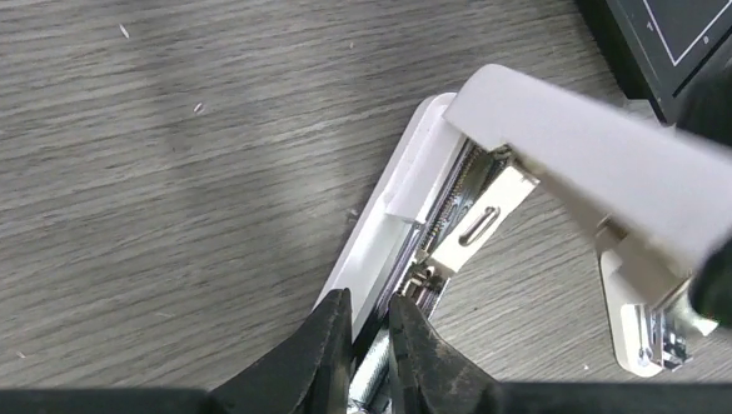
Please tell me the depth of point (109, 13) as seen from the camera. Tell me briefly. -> From the viewpoint of this photo, point (109, 13) is 13.7 centimetres away.
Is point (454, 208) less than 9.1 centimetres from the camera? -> Nope.
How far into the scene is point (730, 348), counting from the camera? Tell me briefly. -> Point (730, 348) is at a depth of 25.1 centimetres.
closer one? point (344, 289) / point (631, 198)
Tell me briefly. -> Measured from the camera, the closer of point (344, 289) and point (631, 198) is point (631, 198).
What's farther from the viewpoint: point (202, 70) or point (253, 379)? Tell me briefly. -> Comparing point (202, 70) with point (253, 379), the object at greater depth is point (202, 70).
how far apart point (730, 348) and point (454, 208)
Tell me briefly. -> A string stretched from point (730, 348) to point (454, 208) would measure 19.5 centimetres.
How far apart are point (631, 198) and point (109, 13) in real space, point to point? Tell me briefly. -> Measured in 3D, the distance from point (631, 198) to point (109, 13) is 12.6 centimetres.
